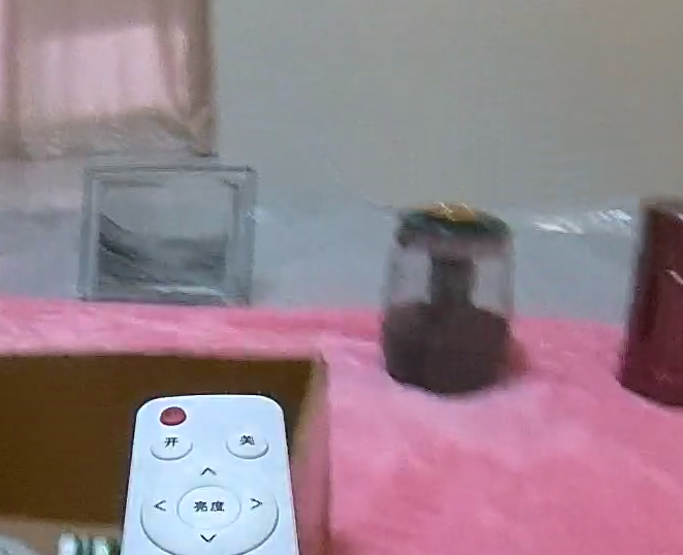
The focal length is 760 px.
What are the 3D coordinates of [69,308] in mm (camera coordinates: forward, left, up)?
(880, 321, -32)

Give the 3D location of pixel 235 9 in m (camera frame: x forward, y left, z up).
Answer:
(1.422, 0.184, 0.521)

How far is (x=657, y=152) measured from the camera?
1.45 meters

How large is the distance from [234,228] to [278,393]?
1.751 ft

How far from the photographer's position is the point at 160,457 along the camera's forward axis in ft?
0.55

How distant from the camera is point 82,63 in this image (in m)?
2.21

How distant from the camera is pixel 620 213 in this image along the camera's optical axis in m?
1.33

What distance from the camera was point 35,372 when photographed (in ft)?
1.48

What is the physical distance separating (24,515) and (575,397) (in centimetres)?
49.5

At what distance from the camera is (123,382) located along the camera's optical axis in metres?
0.45

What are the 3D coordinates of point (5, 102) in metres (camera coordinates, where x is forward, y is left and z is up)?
(2.236, 1.022, 0.587)

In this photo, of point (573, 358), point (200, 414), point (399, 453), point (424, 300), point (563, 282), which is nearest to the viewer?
point (200, 414)

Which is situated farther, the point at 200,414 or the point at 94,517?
the point at 94,517

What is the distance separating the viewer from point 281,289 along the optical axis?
99.8cm

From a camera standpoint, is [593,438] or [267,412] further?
[593,438]

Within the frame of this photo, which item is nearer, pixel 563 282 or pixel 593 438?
pixel 593 438

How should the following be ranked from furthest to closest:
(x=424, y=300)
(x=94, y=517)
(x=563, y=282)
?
(x=563, y=282) > (x=424, y=300) > (x=94, y=517)

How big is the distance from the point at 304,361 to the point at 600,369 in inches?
17.30

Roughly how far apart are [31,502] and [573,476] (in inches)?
15.97

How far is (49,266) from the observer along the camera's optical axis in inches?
43.14

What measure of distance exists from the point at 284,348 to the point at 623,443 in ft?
1.14

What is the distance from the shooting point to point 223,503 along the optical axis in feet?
0.51

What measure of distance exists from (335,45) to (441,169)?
1.009 ft
